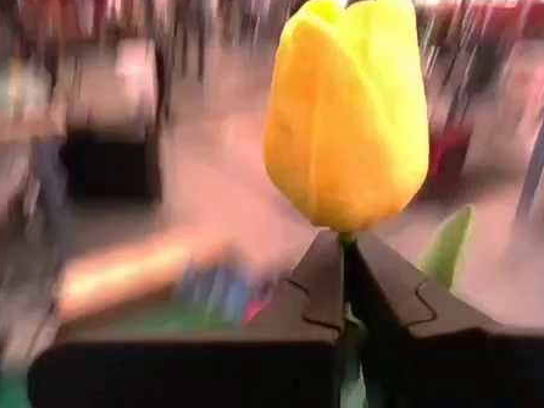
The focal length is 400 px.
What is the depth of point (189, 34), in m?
4.646
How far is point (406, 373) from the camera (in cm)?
6.0
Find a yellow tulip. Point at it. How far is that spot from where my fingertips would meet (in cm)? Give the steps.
Where the fingertips would meet: pixel (338, 254), depth ~ 10.9 cm
Yellow tulip: pixel (347, 145), depth ~ 8.7 cm
Forward = object depth - fingertip depth = 8.7 - 10.9 = -2.2 cm
Right of the fingertips ~ 0.0 cm
Down from the fingertips ~ -2.7 cm
Total distance = sqrt(forward**2 + right**2 + down**2) = sqrt((-2.2)**2 + 0.0**2 + (-2.7)**2) = 3.5 cm
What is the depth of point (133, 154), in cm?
262.5
